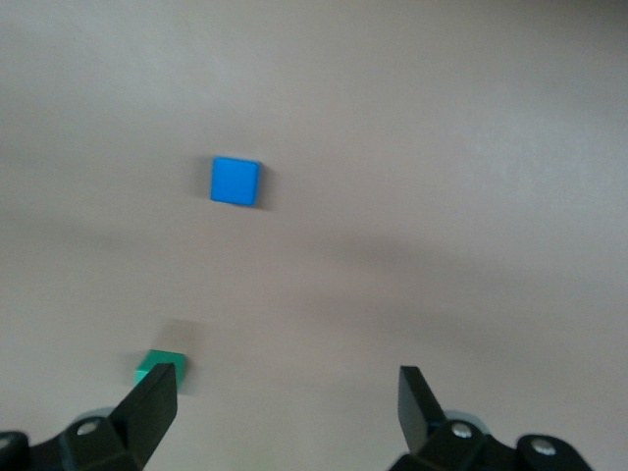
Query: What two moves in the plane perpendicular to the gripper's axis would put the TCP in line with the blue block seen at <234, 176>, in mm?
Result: 81 mm to the left, 97 mm up.
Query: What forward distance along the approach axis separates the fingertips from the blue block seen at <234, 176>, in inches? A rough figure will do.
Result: Roughly 11 in.
